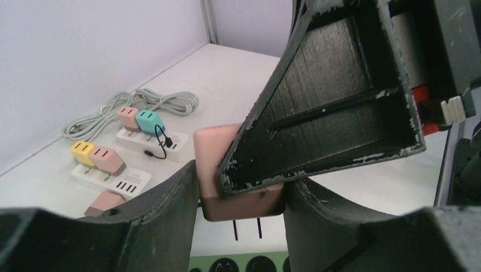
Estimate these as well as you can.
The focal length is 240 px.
**How far must I push the gripper forward so the fingertips line up with the plug at <82, 147> in inches? Just the number.**
6.7

**The adapter at <127, 113>, left of the hand or right of it?**
left

**Where is the plug at <82, 147> left-right relative to the gripper fingers, and how far in inches?**
left 10.7

**Does the green power strip lie on the left-hand or right-hand side of the gripper?**
left

**How far does the camera sit from the adapter at <127, 113> in inches? Just the number.**
18.7

